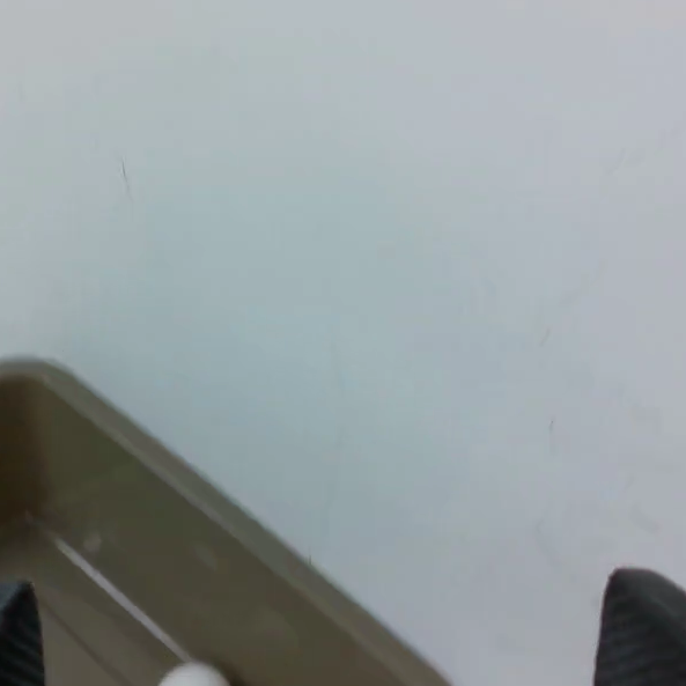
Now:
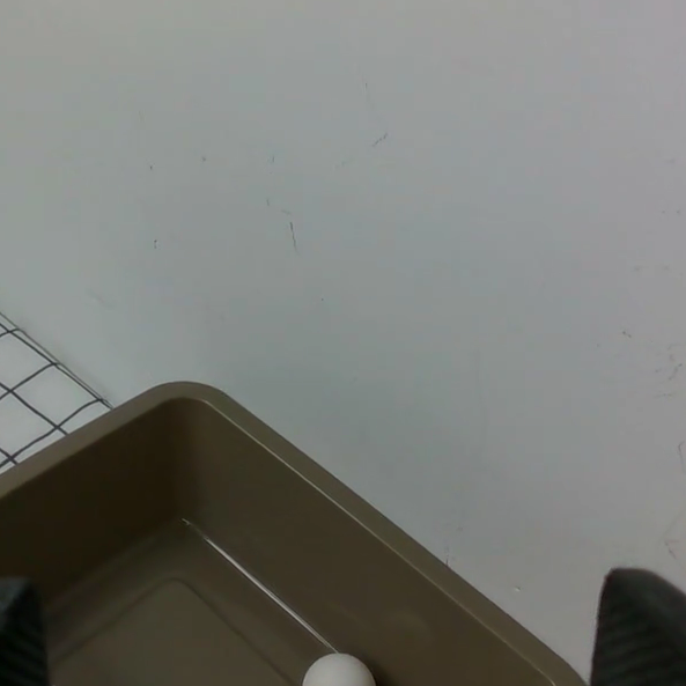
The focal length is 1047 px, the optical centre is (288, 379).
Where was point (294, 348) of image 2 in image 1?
[136, 323]
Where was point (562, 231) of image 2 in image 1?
[417, 187]
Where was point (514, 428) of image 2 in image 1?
[374, 414]
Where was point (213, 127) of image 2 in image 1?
[31, 66]
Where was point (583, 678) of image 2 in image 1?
out of view
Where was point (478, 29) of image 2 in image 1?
out of view
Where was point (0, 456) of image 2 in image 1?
out of view
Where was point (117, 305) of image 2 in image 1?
out of view
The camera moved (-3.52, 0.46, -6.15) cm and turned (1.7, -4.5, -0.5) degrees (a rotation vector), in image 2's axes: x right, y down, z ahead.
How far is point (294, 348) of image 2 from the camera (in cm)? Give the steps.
Match in image 1: (136, 323)
Lens distortion: small
With the camera's turn undone = (136, 323) rotated by (-1.7, 4.5, 0.5) degrees = (220, 354)
Disparity in x = 220 − 294 = -74 px
Pixels from centre = 220 − 288 = -68 px
Depth = (focal length × move right − pixels from centre × move ahead) / disparity = (1047 × (-3.52) − (-68) × (-6.15)) / (-74) = (-3685.44 − 418.2) / (-74) = -4103.64 / (-74) = 55.5 cm
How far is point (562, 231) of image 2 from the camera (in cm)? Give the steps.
Match in image 1: (417, 187)
Lens distortion: small
With the camera's turn undone = (417, 187) rotated by (-1.7, 4.5, 0.5) degrees = (502, 218)
Disparity in x = 502 − 562 = -60 px
Pixels from centre = 502 − 288 = 214 px
Depth = (focal length × move right − pixels from centre × move ahead) / disparity = (1047 × (-3.52) − 214 × (-6.15)) / (-60) = (-3685.44 − (-1316.1)) / (-60) = -2369.34 / (-60) = 39.5 cm
